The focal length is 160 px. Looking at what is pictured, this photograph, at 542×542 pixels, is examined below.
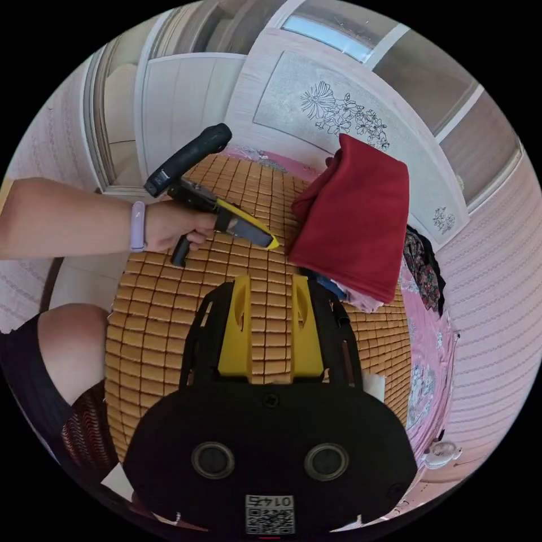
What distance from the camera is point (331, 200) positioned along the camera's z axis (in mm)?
267

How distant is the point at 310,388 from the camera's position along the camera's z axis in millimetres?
47
